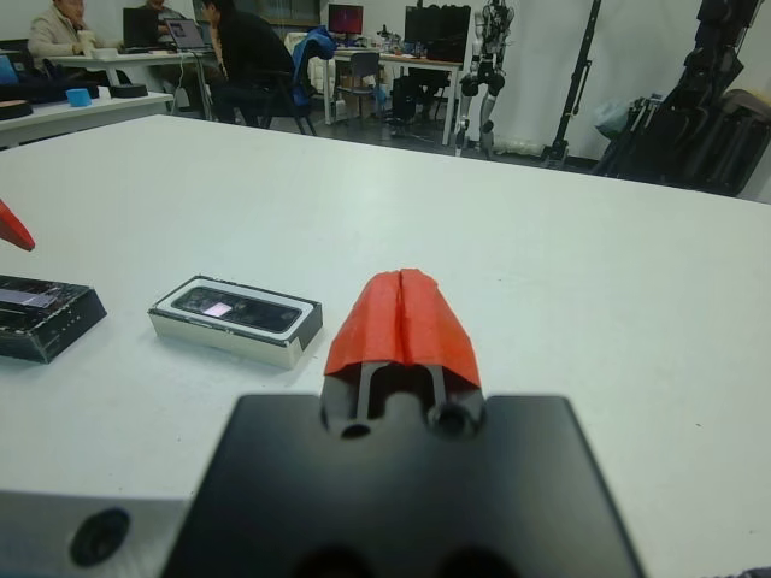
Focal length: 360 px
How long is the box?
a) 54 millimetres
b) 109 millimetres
b
